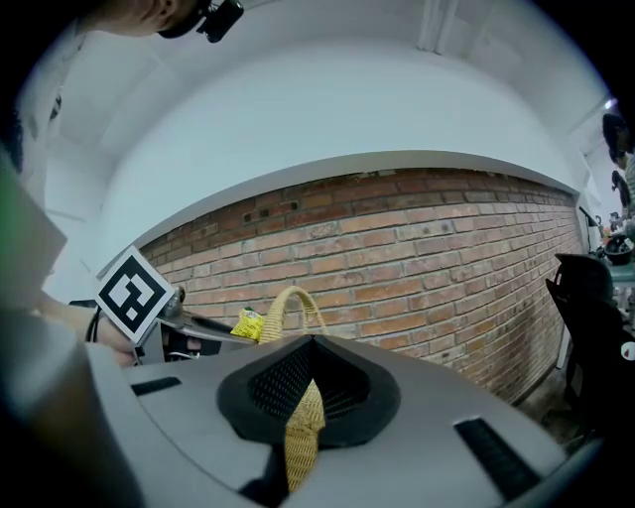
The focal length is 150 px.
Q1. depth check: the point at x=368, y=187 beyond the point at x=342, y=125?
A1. Yes.

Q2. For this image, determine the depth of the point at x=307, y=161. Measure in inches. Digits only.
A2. 15.2

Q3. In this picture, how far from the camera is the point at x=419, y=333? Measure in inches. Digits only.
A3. 16.5

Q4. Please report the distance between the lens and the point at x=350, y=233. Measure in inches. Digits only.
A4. 19.4

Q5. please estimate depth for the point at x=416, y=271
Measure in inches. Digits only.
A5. 17.6

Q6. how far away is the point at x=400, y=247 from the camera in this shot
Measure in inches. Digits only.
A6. 18.2

